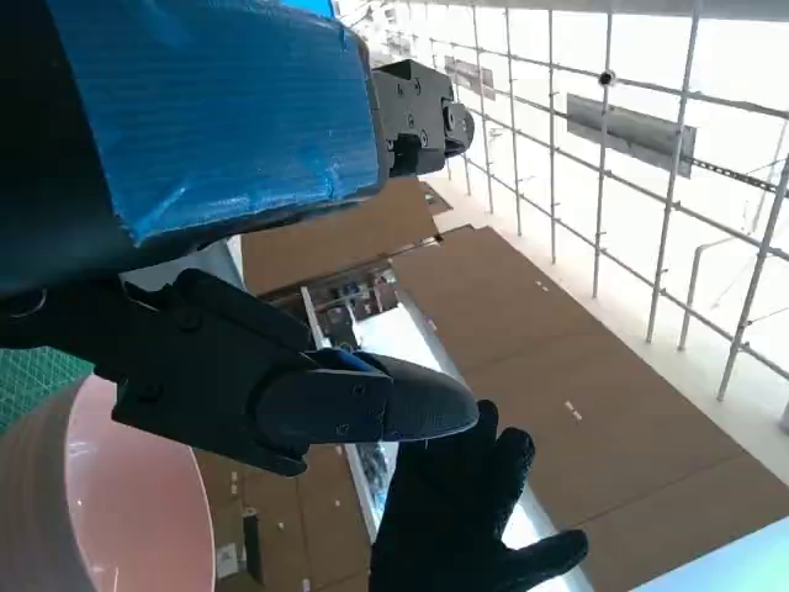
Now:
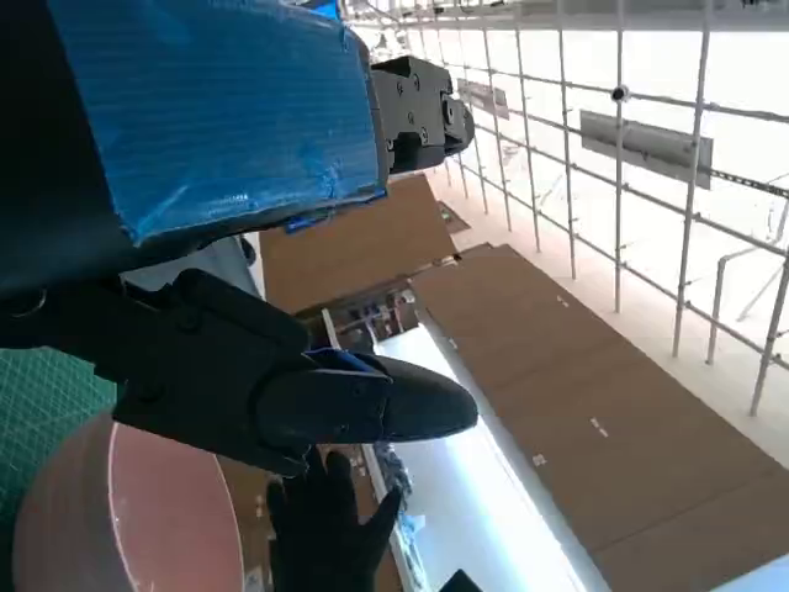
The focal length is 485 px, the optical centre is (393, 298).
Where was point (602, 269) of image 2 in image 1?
[581, 254]
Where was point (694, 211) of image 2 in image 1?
[674, 200]
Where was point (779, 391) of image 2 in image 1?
[746, 377]
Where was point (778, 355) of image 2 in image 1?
[747, 343]
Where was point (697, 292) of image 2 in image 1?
[672, 280]
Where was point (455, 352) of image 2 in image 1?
[434, 333]
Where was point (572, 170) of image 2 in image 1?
[556, 154]
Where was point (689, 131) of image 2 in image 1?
[674, 119]
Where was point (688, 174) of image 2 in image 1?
[670, 162]
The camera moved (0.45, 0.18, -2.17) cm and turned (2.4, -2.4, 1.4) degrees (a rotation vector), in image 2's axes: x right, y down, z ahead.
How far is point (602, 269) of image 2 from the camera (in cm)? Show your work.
Same point in image 1: (581, 254)
Lens distortion: small
Corrected for the turn = (581, 254) rotated by (-2.4, 2.4, -1.4) degrees = (603, 269)
Parallax in x = 603 - 602 = 1 px, too small to triangulate
Depth ≈ 400.9 cm
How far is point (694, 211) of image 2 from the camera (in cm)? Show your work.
Same point in image 1: (674, 200)
Lens distortion: small
Corrected for the turn = (674, 200) rotated by (-2.4, 2.4, -1.4) degrees = (697, 212)
Parallax in x = 697 - 694 = 3 px, too small to triangulate
Depth ≈ 302.2 cm
